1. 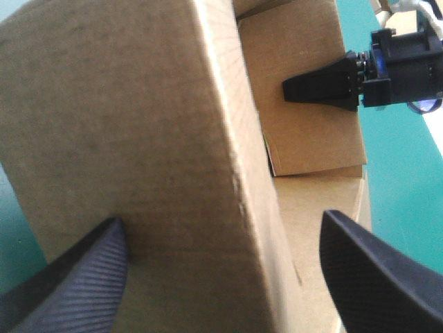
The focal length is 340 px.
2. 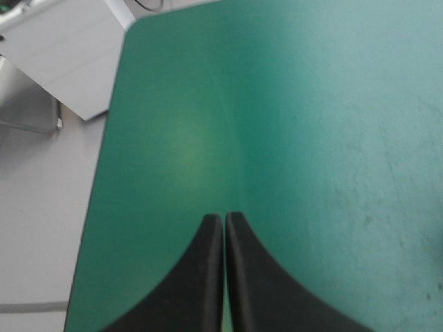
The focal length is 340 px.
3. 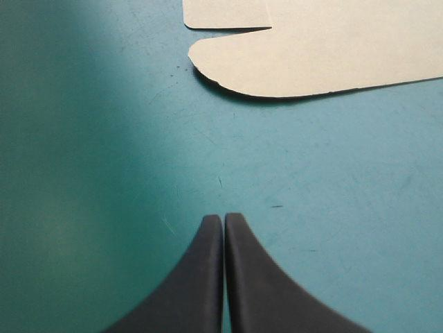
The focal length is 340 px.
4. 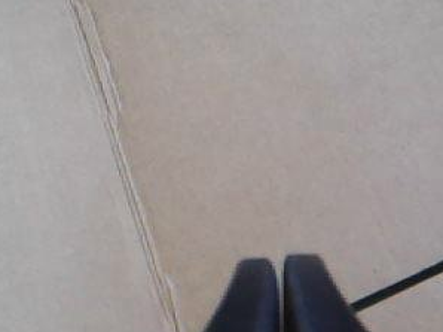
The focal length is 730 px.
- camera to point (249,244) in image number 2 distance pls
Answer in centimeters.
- That's 9.4 cm.
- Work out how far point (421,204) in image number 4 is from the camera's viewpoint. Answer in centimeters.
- Around 29.0 cm.
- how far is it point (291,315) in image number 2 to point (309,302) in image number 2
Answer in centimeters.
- Estimated: 0.7 cm.
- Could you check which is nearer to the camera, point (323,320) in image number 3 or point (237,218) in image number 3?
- Point (323,320) in image number 3, it seems.
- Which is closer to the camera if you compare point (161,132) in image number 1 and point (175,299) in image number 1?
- The closer one is point (161,132) in image number 1.
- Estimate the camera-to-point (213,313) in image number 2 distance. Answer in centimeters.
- The depth is 6.7 cm.
